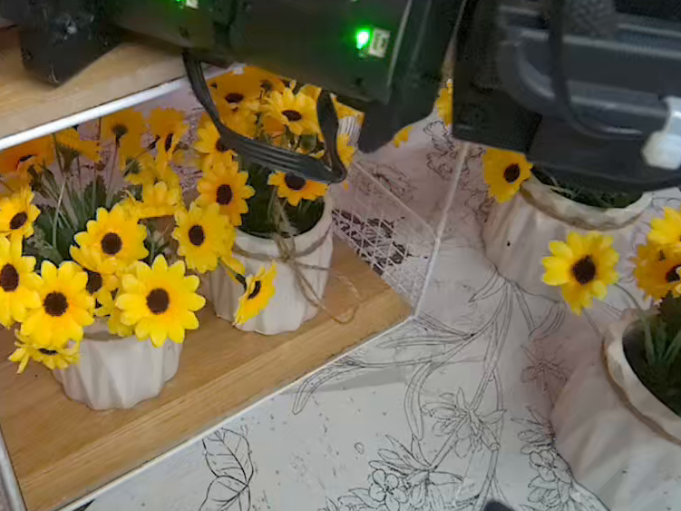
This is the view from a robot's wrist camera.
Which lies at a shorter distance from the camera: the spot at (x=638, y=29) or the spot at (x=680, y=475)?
the spot at (x=638, y=29)

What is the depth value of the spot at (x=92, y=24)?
0.189 m

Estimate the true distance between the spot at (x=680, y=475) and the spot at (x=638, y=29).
0.291 m

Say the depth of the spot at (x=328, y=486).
0.391 m

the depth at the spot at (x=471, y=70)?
0.179 m

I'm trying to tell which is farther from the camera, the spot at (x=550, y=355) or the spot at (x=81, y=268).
the spot at (x=550, y=355)

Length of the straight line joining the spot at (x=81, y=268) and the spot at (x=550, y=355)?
0.346 m

